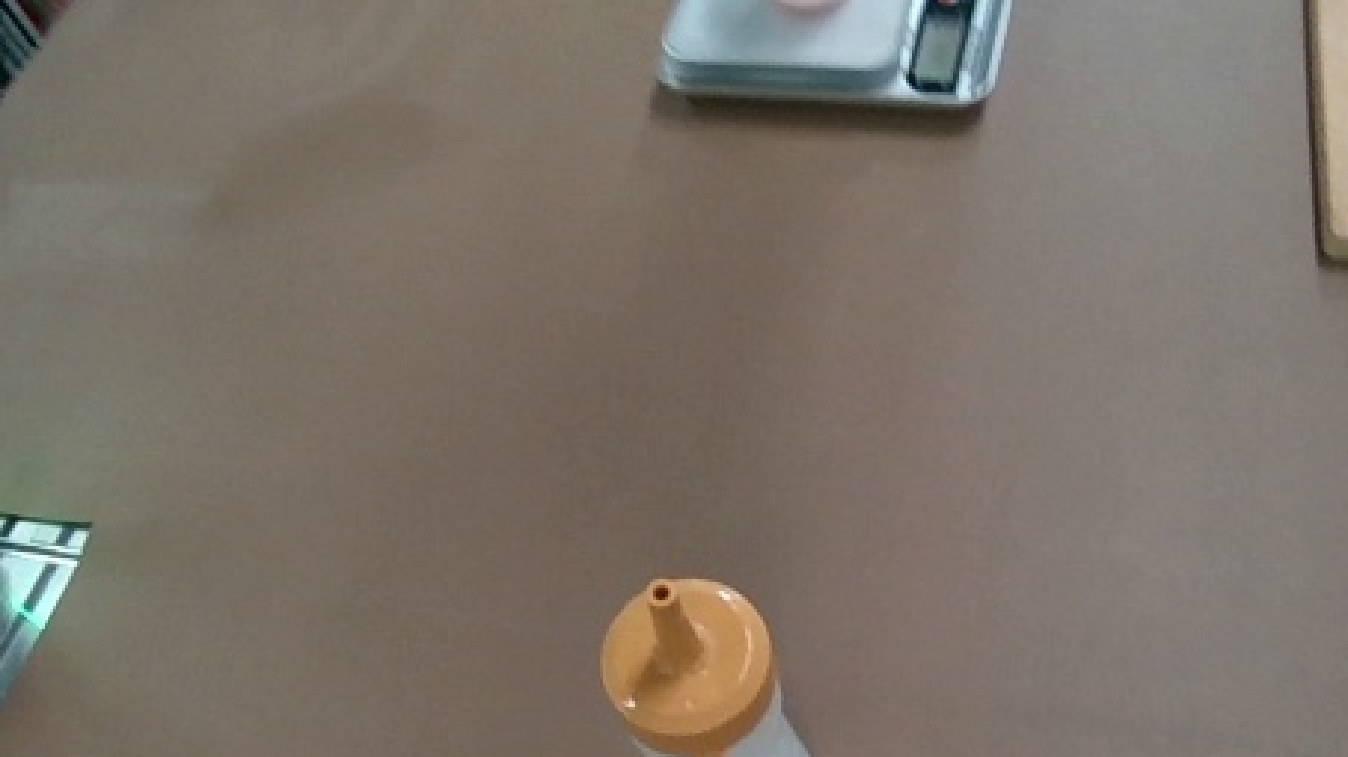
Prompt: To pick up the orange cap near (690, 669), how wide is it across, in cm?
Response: around 5.5 cm

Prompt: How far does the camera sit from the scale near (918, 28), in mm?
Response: around 690 mm

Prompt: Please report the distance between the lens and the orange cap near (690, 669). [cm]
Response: around 34.6 cm

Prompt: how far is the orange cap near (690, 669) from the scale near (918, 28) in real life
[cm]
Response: around 50.8 cm

